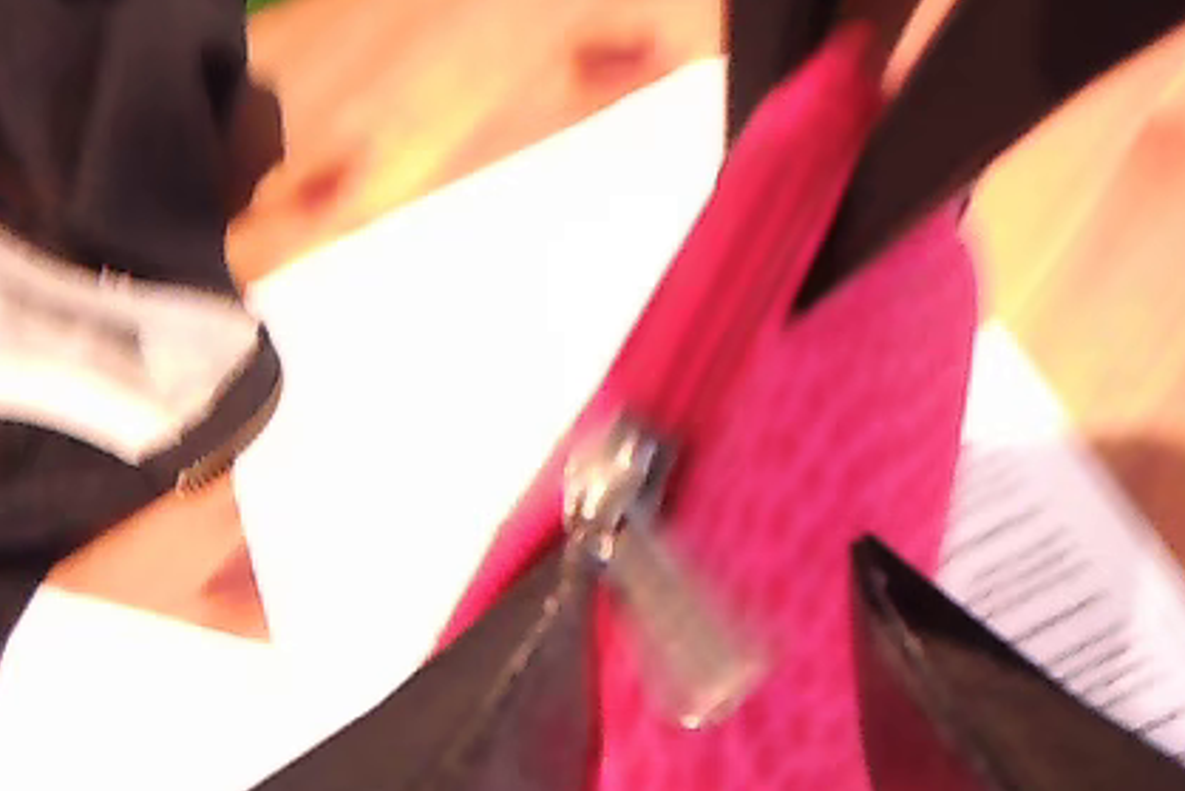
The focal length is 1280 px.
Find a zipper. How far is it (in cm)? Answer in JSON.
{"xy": [701, 662], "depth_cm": 13.0}
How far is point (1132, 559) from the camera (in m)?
0.313
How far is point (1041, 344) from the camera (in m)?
0.350
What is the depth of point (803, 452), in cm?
16.4
